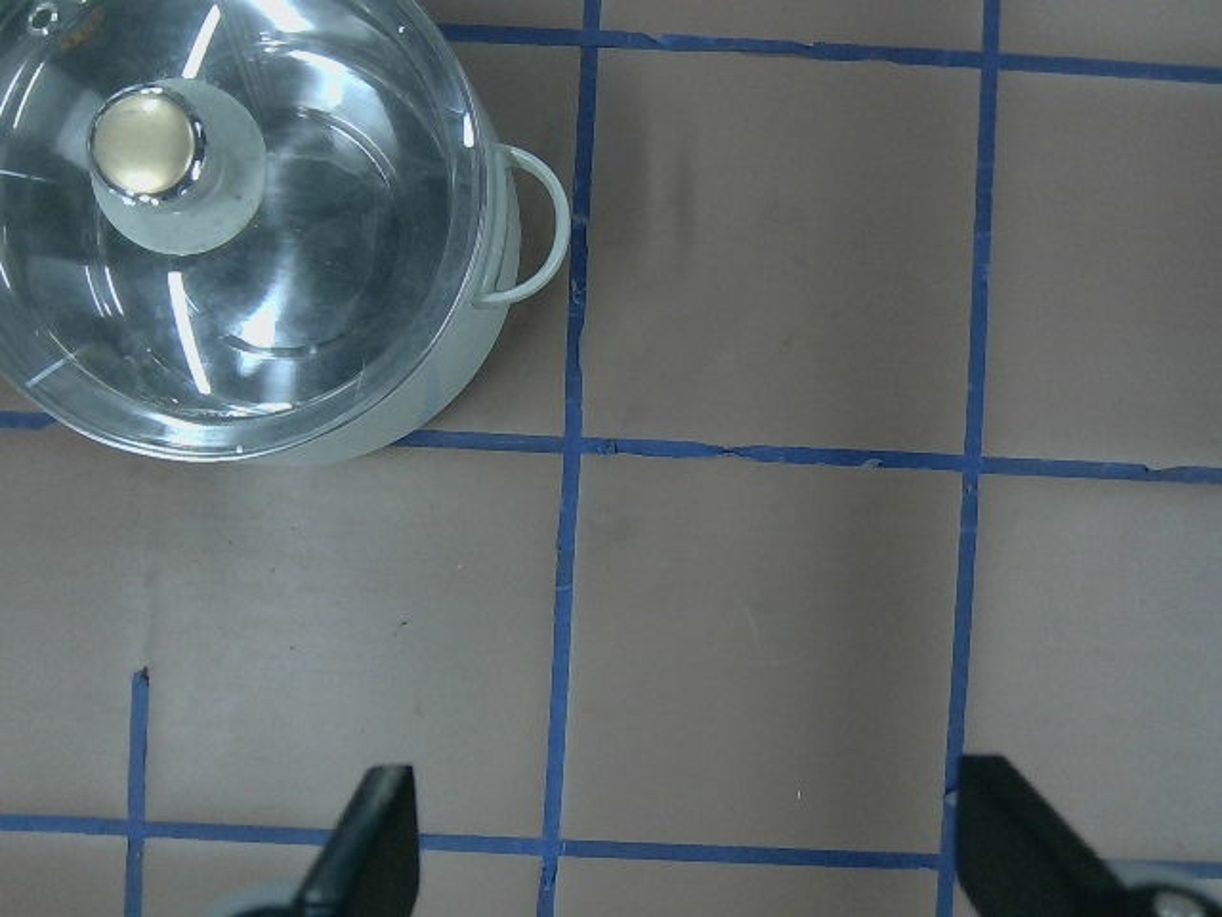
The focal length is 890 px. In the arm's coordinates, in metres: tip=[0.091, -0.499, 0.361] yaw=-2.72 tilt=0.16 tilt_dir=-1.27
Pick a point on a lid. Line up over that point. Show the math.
Lid: at (243, 182)
Going straight down, the gripper lands at: (628, 587)
Error right in the picture ≈ -0.150 m
Error up in the picture ≈ 0.179 m
Picture right, in the arm's axes = (cos(yaw), sin(yaw)) = (cos(-2.72), sin(-2.72)) = (-0.912, -0.409)
Picture up, in the arm's axes = (-sin(yaw), cos(yaw)) = (0.409, -0.912)
Move = error right · picture right + error up · picture up = -0.150 · (-0.912, -0.409) + 0.179 · (0.409, -0.912) = (0.210, -0.102) m
Target = tip + move = (0.091, -0.499) + (0.210, -0.102) = (0.301, -0.601) m
Length of the move = √(0.210² + (-0.102)²) = 0.233 m
Lined up before the move (within 0.02 m)? 0.233 ≥ 0.02, so no
